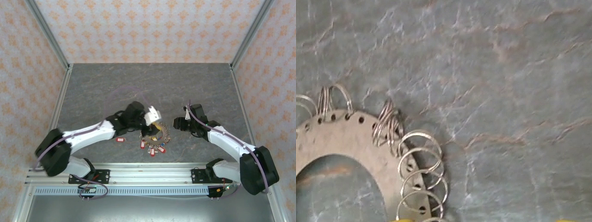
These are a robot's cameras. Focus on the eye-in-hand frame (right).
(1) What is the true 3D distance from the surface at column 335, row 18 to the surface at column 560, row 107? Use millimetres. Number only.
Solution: 158
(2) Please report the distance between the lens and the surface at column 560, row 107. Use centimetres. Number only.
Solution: 14.4
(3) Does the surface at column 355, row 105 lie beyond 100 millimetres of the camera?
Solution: yes
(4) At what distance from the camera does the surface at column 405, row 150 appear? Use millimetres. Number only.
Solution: 185
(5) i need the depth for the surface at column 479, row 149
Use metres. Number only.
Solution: 0.164
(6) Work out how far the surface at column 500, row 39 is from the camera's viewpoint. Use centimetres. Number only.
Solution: 16.3
